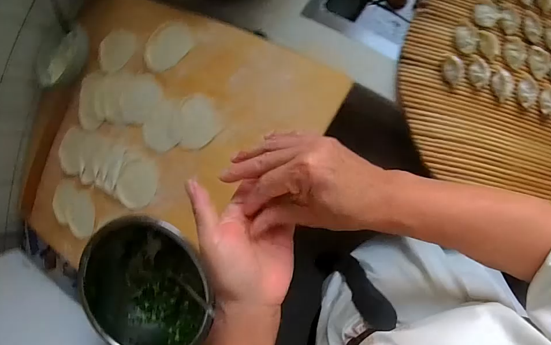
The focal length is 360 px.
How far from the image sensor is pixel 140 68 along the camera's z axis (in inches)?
21.09

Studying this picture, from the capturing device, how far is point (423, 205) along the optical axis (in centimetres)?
26.5

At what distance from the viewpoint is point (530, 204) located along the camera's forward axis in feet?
0.806

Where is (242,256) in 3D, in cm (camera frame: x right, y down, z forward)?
(-2.6, 6.3, 27.1)

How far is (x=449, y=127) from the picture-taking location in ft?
1.568

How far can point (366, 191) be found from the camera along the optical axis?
0.887ft

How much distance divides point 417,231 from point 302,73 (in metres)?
0.279

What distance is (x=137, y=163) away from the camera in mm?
540

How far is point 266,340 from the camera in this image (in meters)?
0.283

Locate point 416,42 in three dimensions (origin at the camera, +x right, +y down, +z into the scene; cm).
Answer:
(19.9, -20.8, 49.3)

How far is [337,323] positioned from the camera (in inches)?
14.60

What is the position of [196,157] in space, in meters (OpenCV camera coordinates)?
(-0.116, -0.024, 0.510)

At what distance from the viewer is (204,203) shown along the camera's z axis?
0.924 ft
